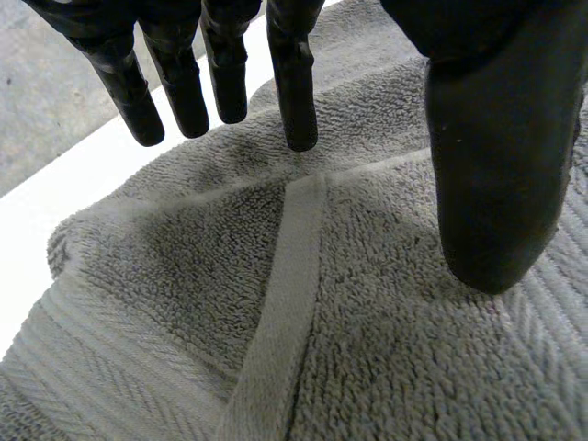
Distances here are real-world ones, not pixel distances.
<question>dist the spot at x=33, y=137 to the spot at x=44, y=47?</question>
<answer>11.4 cm or so.</answer>
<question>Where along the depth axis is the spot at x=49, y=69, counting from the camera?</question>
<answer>Approximately 46.1 cm.</answer>
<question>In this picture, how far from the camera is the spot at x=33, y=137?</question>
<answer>Somewhere near 47.2 cm.</answer>
